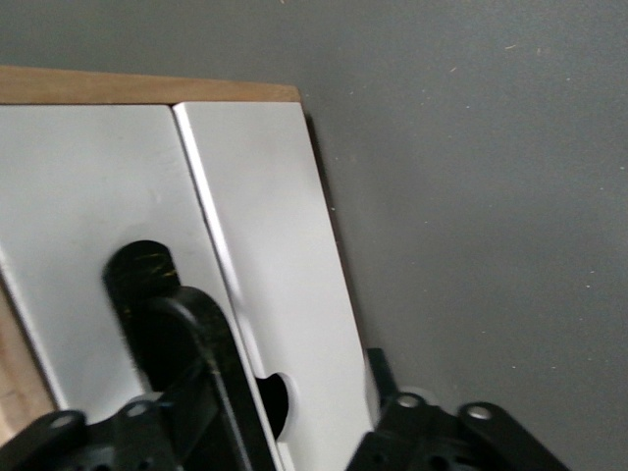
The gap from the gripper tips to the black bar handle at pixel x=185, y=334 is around 5.2 centimeters.
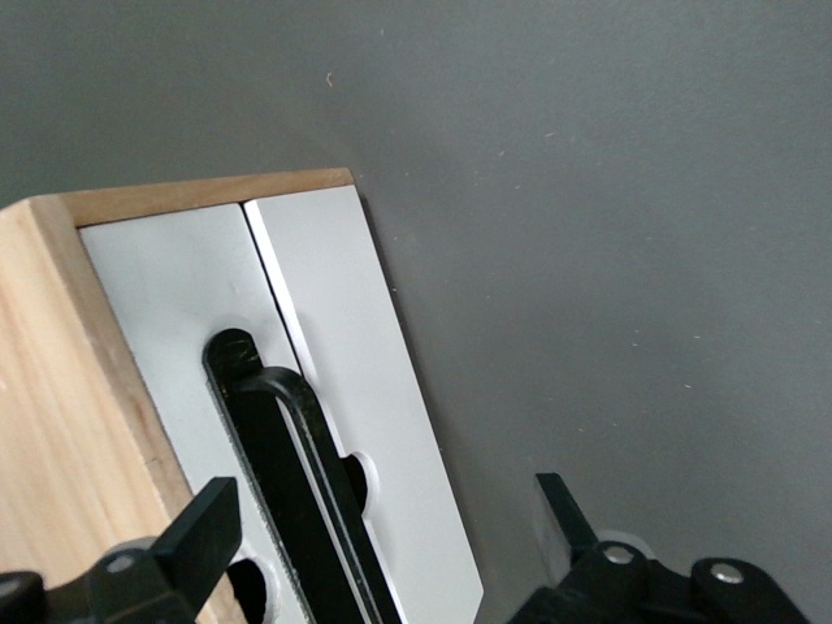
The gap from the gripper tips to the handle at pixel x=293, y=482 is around 8.2 centimeters.
